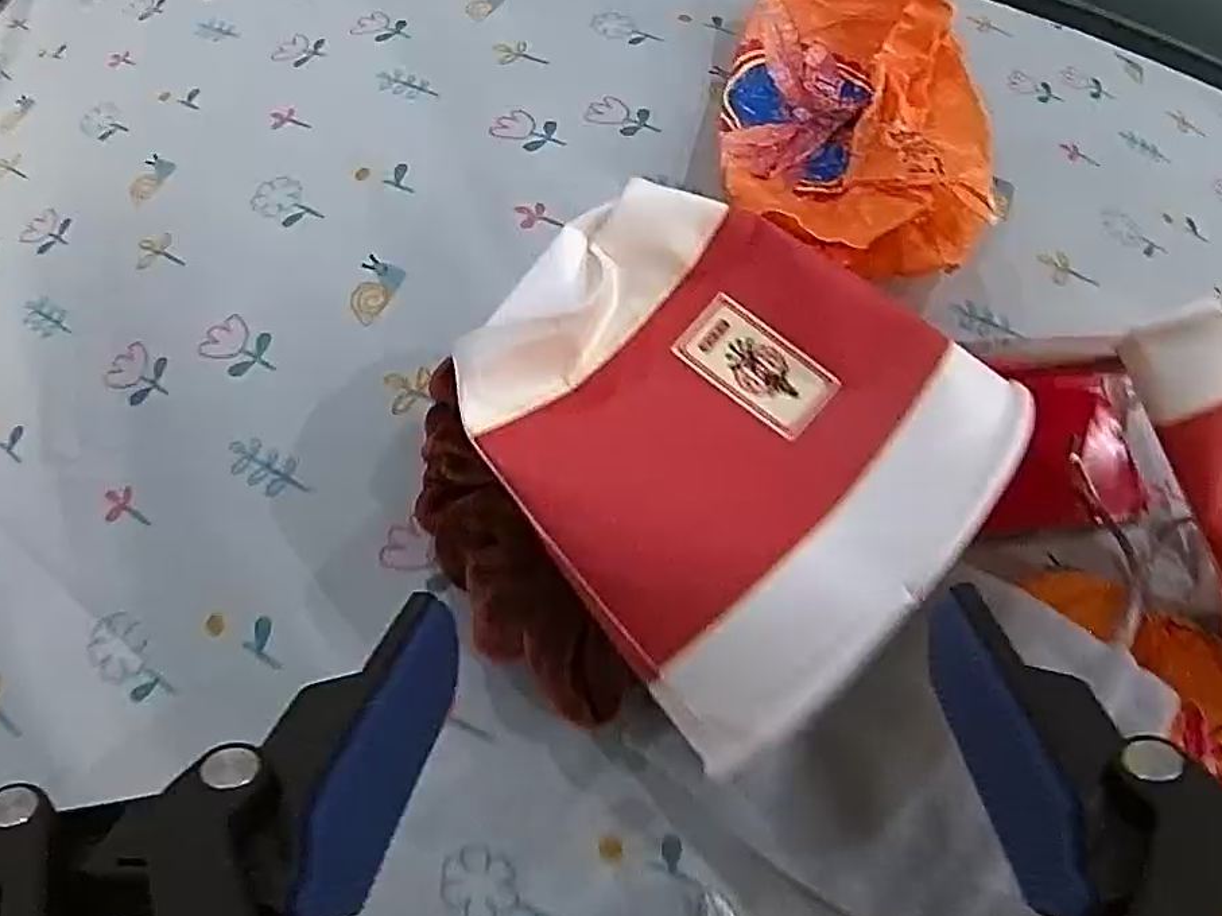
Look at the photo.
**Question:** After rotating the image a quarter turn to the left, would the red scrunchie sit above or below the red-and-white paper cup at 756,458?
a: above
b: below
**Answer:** b

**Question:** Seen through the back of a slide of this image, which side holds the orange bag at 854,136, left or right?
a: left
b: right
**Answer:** a

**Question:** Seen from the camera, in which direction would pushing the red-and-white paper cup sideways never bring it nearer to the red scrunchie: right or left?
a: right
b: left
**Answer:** a

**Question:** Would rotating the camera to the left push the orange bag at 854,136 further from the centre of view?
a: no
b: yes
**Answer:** b

